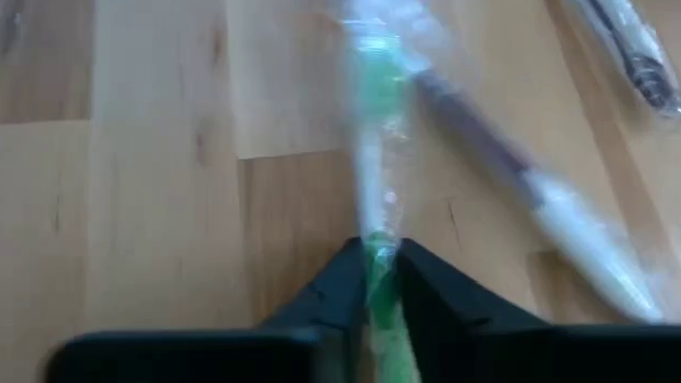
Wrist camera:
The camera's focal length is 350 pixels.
Prompt: What depth would a depth sensor at the camera report for the wrapped green toothbrush at pixel (x=375, y=170)? (in inches) Answer in a sentence.
Response: It's roughly 3.8 inches from the lens.

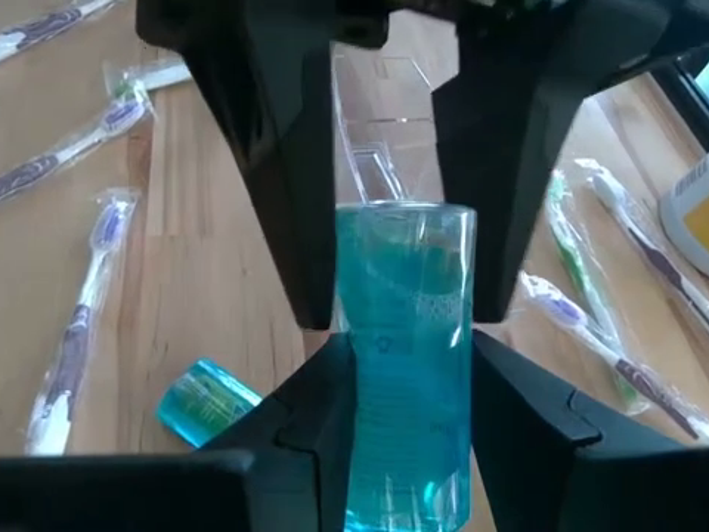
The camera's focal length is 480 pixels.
Prompt: What depth would a depth sensor at the camera report for the spot at pixel (x=564, y=70)? (in inches) Answer in a sentence.
Response: It's roughly 4.2 inches from the lens.

